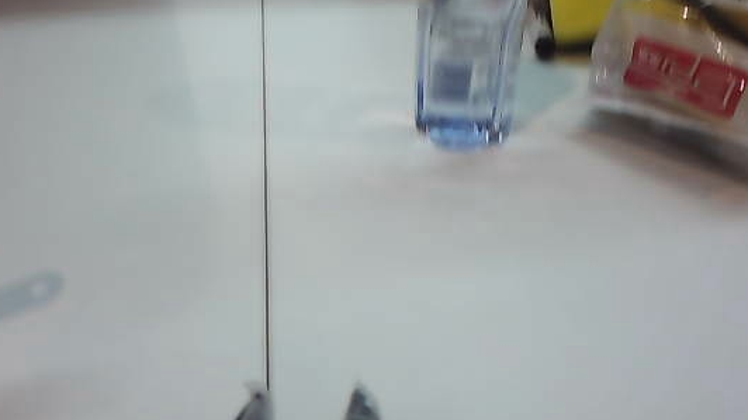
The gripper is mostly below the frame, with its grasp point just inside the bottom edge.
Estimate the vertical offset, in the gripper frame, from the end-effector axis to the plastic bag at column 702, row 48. 5.6 cm down
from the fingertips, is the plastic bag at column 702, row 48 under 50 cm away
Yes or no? Yes
